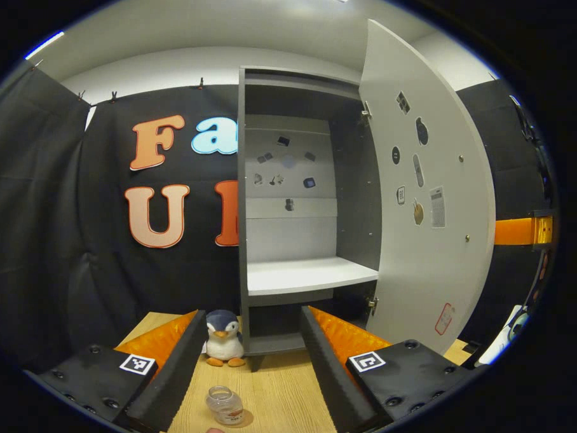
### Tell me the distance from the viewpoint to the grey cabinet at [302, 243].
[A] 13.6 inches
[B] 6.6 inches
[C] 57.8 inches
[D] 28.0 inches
[D]

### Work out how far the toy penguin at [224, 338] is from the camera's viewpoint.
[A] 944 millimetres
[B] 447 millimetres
[B]

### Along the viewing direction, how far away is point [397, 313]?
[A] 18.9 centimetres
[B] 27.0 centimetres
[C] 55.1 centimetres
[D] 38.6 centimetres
[D]

